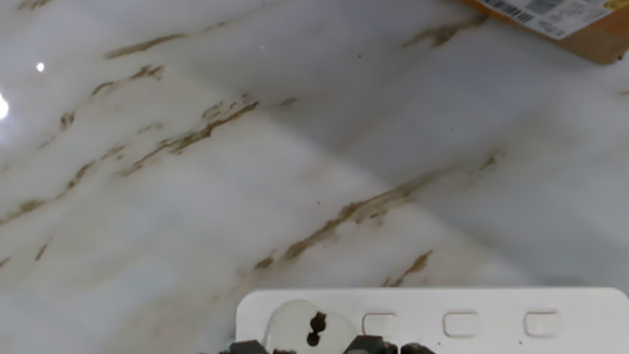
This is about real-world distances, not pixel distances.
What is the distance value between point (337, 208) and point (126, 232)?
12.3 centimetres

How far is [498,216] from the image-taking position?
0.339 metres

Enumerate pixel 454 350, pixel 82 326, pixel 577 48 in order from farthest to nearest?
1. pixel 577 48
2. pixel 82 326
3. pixel 454 350

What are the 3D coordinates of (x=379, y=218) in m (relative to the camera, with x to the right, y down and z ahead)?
(0.038, 0.024, 0.338)

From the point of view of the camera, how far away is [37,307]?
325mm

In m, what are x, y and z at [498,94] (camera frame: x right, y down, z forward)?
(0.111, -0.050, 0.351)

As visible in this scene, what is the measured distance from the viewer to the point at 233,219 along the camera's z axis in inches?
13.21

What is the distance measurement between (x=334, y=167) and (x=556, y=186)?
0.131m

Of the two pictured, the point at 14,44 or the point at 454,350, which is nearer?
the point at 454,350

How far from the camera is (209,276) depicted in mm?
330

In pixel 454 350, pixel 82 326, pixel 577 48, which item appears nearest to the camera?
pixel 454 350

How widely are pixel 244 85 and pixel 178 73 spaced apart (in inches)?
1.56

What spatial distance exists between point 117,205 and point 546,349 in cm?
24.9

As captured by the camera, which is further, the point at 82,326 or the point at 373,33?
the point at 373,33

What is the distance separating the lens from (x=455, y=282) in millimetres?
333

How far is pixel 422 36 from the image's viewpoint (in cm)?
35.6

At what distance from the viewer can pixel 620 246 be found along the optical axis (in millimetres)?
338

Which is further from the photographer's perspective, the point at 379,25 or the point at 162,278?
the point at 379,25

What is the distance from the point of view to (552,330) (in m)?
0.301

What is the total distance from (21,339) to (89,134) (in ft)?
0.400

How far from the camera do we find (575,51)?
35.0 centimetres

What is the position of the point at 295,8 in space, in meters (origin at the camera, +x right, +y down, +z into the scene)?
(-0.012, -0.102, 0.357)

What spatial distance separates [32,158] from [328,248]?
0.590 ft
